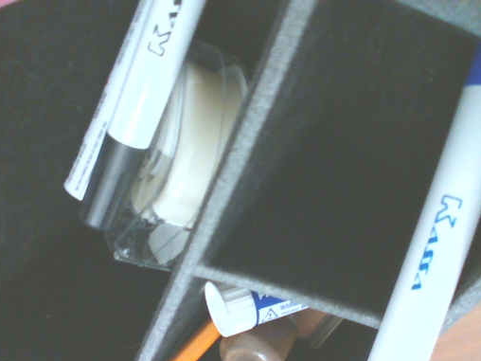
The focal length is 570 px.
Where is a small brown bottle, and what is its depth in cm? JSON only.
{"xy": [257, 351], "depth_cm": 20.3}
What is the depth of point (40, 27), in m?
0.163
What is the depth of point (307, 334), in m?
0.246
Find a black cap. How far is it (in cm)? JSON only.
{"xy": [113, 186], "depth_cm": 20.6}
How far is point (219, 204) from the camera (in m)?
0.147
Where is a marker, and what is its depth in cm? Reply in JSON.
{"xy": [441, 230], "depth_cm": 13.8}
